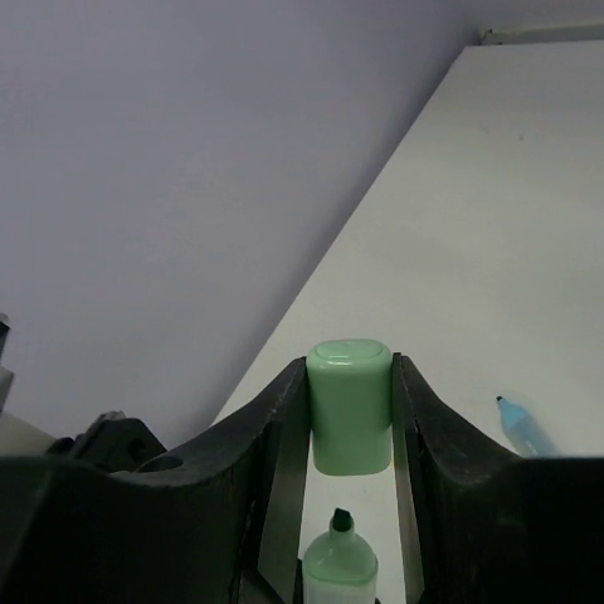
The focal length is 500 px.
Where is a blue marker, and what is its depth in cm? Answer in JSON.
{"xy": [531, 441], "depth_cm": 37.4}
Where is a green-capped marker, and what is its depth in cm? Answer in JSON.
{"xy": [349, 370], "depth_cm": 13.2}
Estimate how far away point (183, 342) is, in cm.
60.9
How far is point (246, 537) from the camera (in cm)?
7.1
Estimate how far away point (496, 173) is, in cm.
54.2
